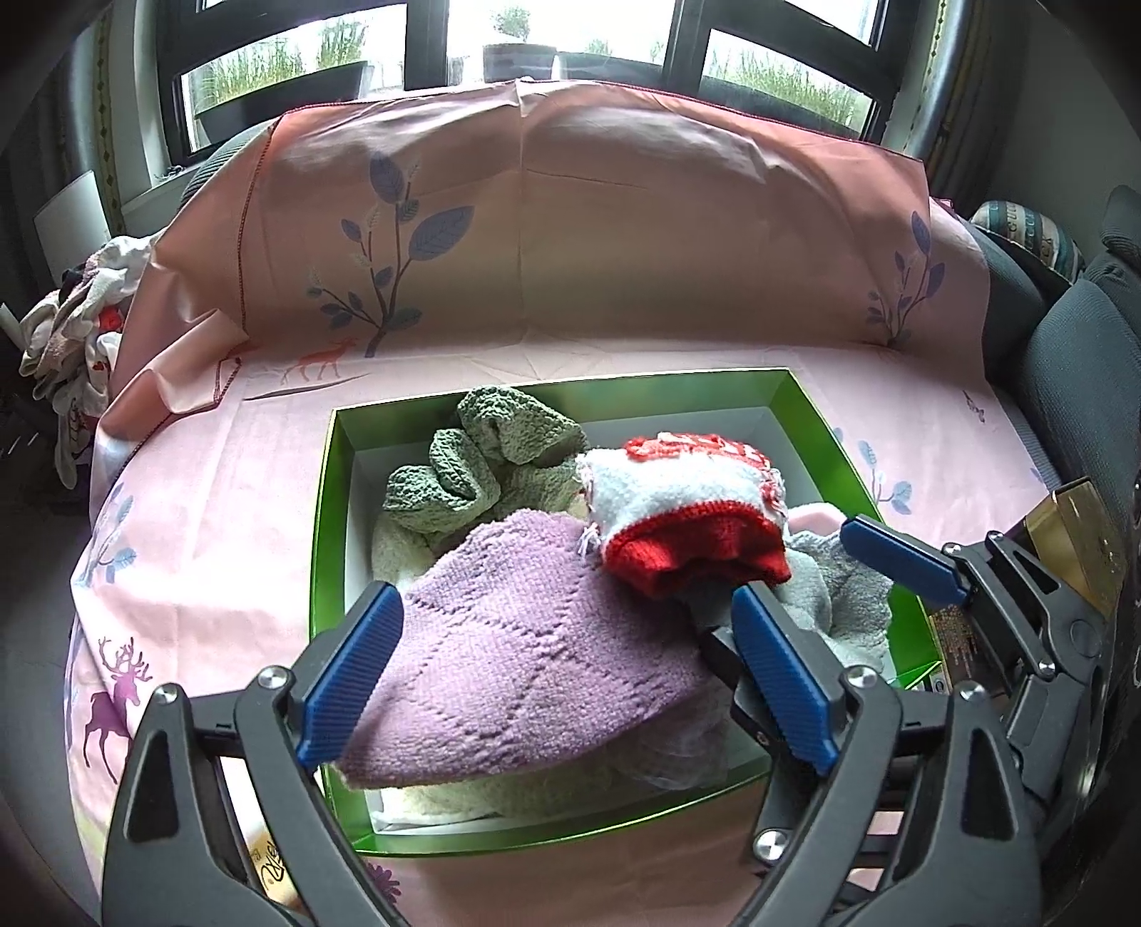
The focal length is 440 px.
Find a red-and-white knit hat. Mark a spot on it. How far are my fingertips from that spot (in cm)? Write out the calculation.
Where the fingertips would meet: pixel (571, 580), depth: about 13.1 cm
Red-and-white knit hat: pixel (679, 506), depth: about 12.0 cm
Forward = object depth - fingertip depth = 12.0 - 13.1 = -1.1 cm
Right of the fingertips: about 3.0 cm
Down from the fingertips: about -2.4 cm
Straight-line distance = sqrt(forward^2 + right^2 + down^2) = sqrt((-1.1)^2 + 3.0^2 + (-2.4)^2) = 4.0 cm
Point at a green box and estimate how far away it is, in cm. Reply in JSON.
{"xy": [766, 410], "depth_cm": 27.7}
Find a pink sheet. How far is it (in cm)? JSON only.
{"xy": [615, 229], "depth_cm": 35.2}
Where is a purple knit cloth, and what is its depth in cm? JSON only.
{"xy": [528, 658], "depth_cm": 10.8}
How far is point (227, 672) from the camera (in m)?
0.167
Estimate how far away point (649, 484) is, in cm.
12.5
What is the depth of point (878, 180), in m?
0.340
